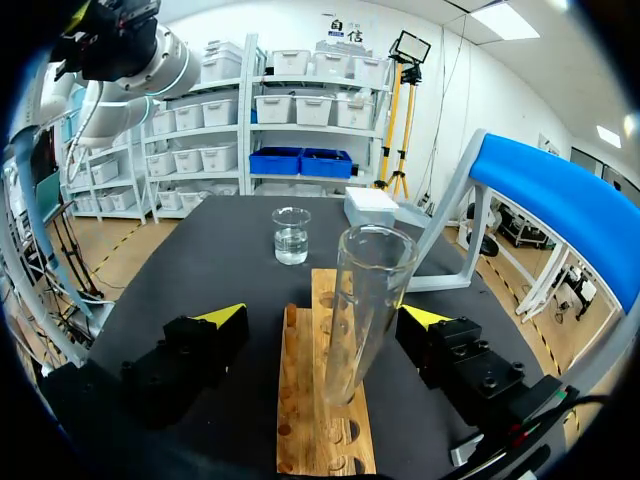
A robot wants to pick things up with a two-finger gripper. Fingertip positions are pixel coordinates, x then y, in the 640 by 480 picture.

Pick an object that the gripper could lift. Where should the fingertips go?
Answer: [[266, 231], [316, 231]]

